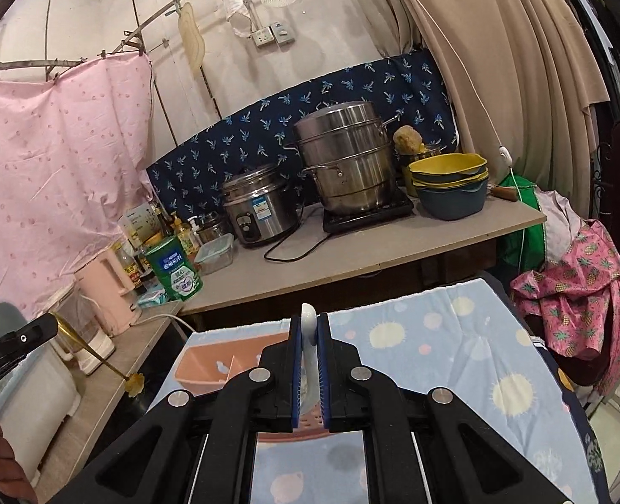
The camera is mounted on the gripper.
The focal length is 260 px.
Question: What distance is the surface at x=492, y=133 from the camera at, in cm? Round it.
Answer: 76 cm

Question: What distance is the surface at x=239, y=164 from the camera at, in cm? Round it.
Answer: 108 cm

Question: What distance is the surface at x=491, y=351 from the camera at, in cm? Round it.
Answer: 29 cm

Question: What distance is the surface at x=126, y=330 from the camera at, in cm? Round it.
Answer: 63 cm

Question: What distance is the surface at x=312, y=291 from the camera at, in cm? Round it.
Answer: 70 cm

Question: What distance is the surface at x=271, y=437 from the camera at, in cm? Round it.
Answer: 28 cm

